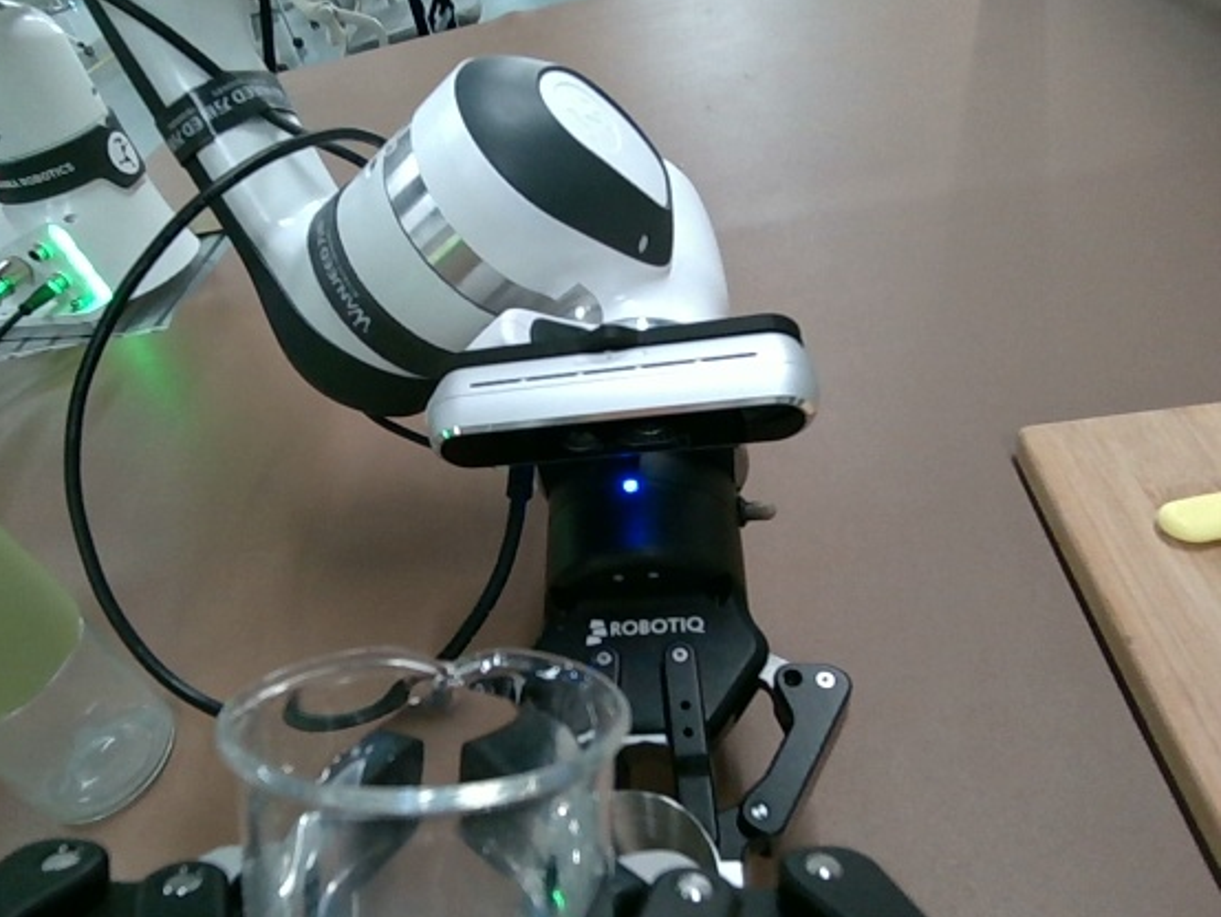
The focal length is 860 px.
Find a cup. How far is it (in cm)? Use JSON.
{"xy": [430, 845], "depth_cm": 9.9}
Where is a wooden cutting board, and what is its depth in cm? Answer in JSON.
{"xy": [1100, 472], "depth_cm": 37.7}
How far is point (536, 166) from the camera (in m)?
0.308
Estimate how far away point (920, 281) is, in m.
0.542
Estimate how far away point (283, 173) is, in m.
0.364
